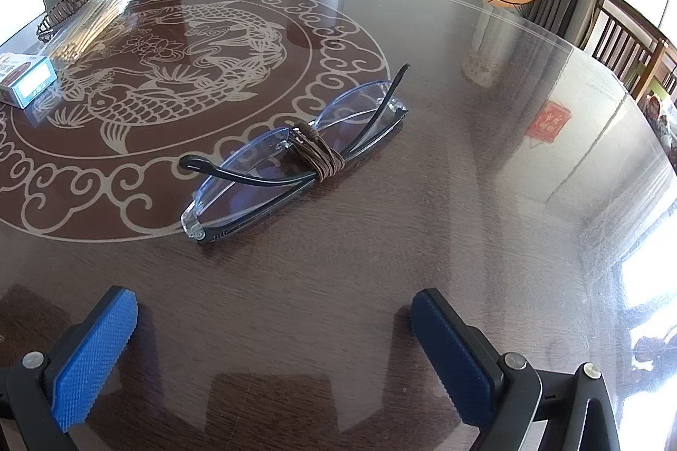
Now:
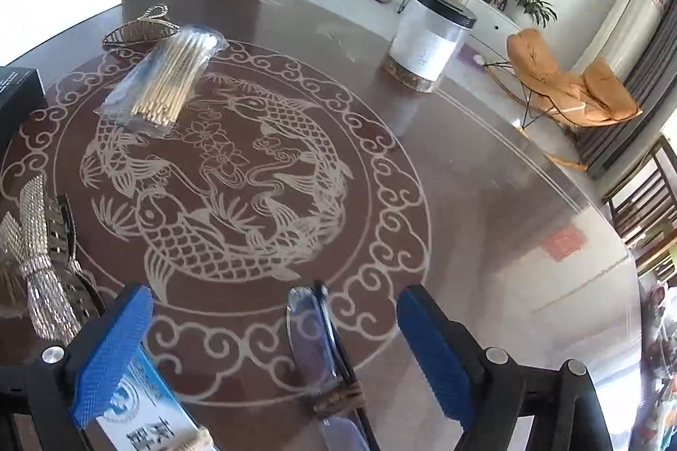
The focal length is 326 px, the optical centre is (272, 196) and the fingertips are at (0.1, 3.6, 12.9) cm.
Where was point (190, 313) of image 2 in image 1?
[152, 151]
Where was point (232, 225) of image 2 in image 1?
[179, 81]
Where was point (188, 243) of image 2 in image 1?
[139, 105]
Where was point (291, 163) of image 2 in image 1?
[223, 34]
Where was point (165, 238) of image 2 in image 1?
[118, 110]
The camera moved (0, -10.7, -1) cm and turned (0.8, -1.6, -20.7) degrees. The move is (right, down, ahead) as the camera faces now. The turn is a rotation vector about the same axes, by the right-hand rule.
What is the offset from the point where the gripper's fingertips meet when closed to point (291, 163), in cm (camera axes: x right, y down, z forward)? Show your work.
Same point in image 1: (223, 34)
Lens distortion: too large to triangulate
Depth by eye ~ 25.1 cm
Right of the camera = (x - centre x) * depth / focal length = (291 - 272) * 25.1 / 326 = 1.5 cm
Down from the camera = (y - centre y) * depth / focal length = (163 - 196) * 25.1 / 326 = -2.5 cm
Offset = (right, down, depth) - fingertips = (1.5, -2.5, 25.1) - (0.1, 3.6, 12.9) = (1.4, -6.1, 12.2) cm
Between the fingers? no
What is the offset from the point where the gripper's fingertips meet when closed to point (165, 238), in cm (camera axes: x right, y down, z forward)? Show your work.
Same point in image 1: (118, 110)
Lens distortion: too large to triangulate
Depth by eye ~ 19.5 cm
Right of the camera ~ -6.7 cm
Down from the camera ~ 2.7 cm
Offset = (right, down, depth) - fingertips = (-6.7, 2.7, 19.5) - (0.1, 3.6, 12.9) = (-6.8, -0.9, 6.6) cm
Between the fingers? no
